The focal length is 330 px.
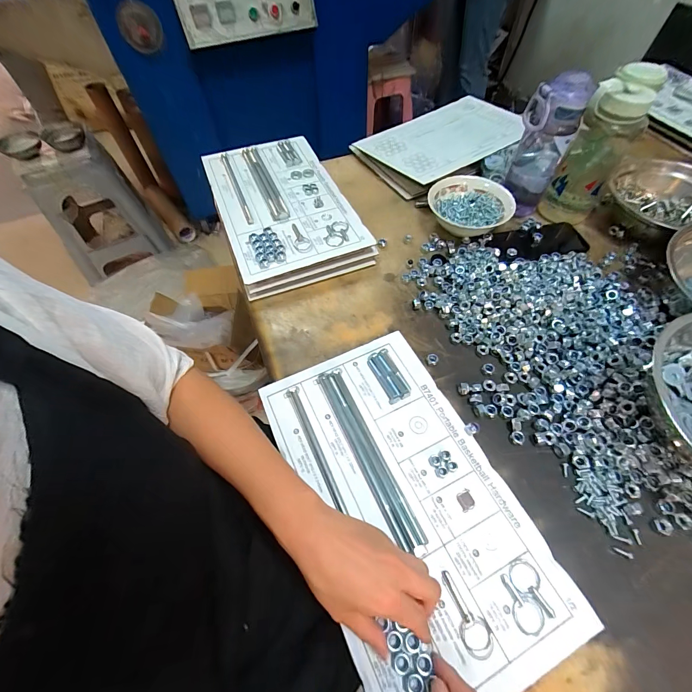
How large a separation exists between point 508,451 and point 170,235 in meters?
1.818

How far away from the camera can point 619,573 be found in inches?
13.33

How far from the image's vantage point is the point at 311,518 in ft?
0.945

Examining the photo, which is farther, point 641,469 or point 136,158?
point 136,158

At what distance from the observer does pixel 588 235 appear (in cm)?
62.1

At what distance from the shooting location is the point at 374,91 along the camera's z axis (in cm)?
173.8

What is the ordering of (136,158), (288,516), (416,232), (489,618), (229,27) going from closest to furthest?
1. (288,516)
2. (489,618)
3. (416,232)
4. (229,27)
5. (136,158)

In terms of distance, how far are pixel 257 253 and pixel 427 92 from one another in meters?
2.148

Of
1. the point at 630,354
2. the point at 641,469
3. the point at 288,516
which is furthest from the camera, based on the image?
the point at 630,354

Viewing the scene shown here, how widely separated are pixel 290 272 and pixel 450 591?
45.7 cm

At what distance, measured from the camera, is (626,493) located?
372 mm

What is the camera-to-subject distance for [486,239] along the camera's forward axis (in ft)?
1.932

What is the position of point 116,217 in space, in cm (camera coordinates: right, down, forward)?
(-125.0, -69.8, 180.3)

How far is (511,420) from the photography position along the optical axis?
0.417 m

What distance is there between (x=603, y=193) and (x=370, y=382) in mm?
614

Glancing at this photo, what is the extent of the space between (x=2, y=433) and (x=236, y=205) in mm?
540

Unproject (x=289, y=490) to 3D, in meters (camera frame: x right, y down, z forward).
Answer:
(-0.052, 0.131, 0.300)

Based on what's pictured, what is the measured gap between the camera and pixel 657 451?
382 millimetres

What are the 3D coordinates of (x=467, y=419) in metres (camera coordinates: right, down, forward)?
(0.157, 0.094, 0.427)

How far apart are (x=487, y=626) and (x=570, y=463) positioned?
199 mm

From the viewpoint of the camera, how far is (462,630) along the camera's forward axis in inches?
12.30

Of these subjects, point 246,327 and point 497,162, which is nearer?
point 497,162

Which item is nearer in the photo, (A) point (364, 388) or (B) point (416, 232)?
(A) point (364, 388)
